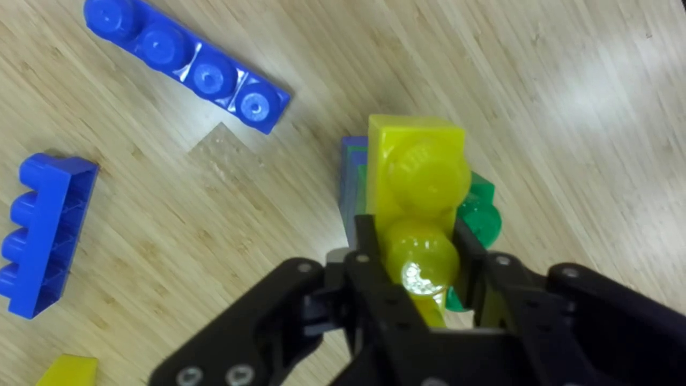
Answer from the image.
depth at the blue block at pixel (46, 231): 28.1 centimeters
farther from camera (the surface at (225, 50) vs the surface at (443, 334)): The surface at (225, 50)
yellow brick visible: Yep
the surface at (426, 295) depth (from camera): 14.1 centimeters
